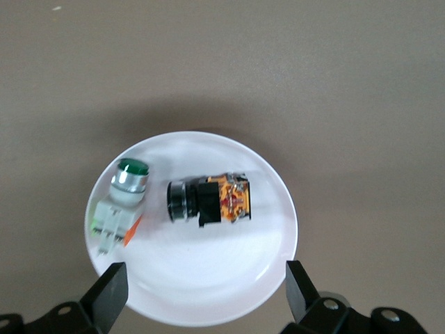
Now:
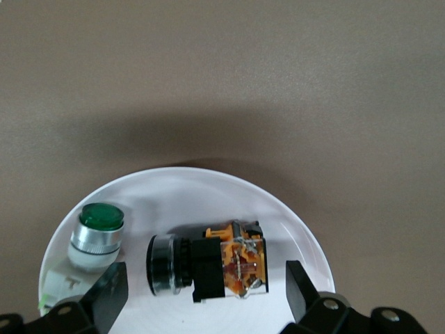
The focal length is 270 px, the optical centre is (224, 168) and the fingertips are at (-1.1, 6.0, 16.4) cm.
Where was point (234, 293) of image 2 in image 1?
[227, 219]
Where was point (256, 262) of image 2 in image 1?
[243, 198]
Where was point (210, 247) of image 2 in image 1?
[211, 187]
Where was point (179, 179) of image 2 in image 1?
[188, 142]
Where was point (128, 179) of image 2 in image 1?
[151, 141]
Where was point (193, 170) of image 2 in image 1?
[198, 133]
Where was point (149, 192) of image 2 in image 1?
[165, 151]
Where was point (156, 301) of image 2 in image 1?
[172, 229]
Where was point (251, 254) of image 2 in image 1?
[239, 192]
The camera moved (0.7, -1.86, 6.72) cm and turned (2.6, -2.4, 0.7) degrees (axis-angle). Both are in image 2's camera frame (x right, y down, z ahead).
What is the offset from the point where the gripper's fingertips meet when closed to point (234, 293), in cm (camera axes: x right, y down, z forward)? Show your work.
Same point in image 1: (227, 219)
Lens distortion: small
With the camera's turn undone = (227, 219) rotated by (-2.6, 2.4, -0.7) degrees = (239, 232)
Disparity in y = 232 − 293 = -61 px
Pixels from centre = 232 − 168 = 64 px
Depth = (focal length × move down − pixels from centre × move ahead) ÷ disparity = (270 × (-1.86) − 64 × 6.72) ÷ (-61) = (-502.2 − 430.08) ÷ (-61) = -932.28 ÷ (-61) = 15.3 cm
Right of the camera = (x − centre x) × depth ÷ focal length = (234 − 224) × 15.3 ÷ 270 = 0.6 cm
Down from the camera = (y − centre y) × depth ÷ focal length = (293 − 168) × 15.3 ÷ 270 = 7.1 cm
Offset = (right, down, depth) − fingertips = (0.6, 7.1, 15.3) − (-1.1, 6.0, 16.4) = (1.7, 1.1, -1.1) cm
Is that point where the fingertips would close? maybe
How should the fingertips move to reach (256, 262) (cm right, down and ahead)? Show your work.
Same point in image 1: (243, 198)
Lens distortion: small
With the camera's turn undone = (243, 198) rotated by (-2.6, 2.4, -0.7) degrees = (255, 210)
Disparity in y = 210 − 262 = -52 px
Pixels from centre = 210 − 168 = 42 px
Depth = (focal length × move down − pixels from centre × move ahead) ÷ disparity = (270 × (-1.86) − 42 × 6.72) ÷ (-52) = (-502.2 − 282.24) ÷ (-52) = -784.44 ÷ (-52) = 15.1 cm
Right of the camera = (x − centre x) × depth ÷ focal length = (256 − 224) × 15.1 ÷ 270 = 1.8 cm
Down from the camera = (y − centre y) × depth ÷ focal length = (262 − 168) × 15.1 ÷ 270 = 5.3 cm
Offset = (right, down, depth) − fingertips = (1.8, 5.3, 15.1) − (-1.1, 6.0, 16.4) = (2.9, -0.7, -1.3) cm
Is that point where the fingertips would close? maybe
